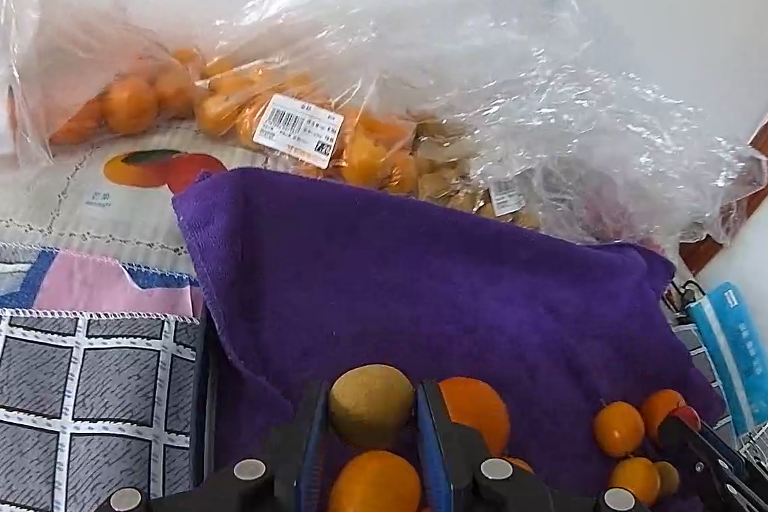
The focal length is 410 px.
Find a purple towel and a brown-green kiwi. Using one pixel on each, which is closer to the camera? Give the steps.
Purple towel: at (444, 277), depth ≈ 24.5 cm
Brown-green kiwi: at (369, 406), depth ≈ 11.0 cm
Comparison: 11.0 < 24.5
Closer: brown-green kiwi
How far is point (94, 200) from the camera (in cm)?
19.1
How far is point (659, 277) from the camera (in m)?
0.312
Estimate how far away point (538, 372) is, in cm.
22.7
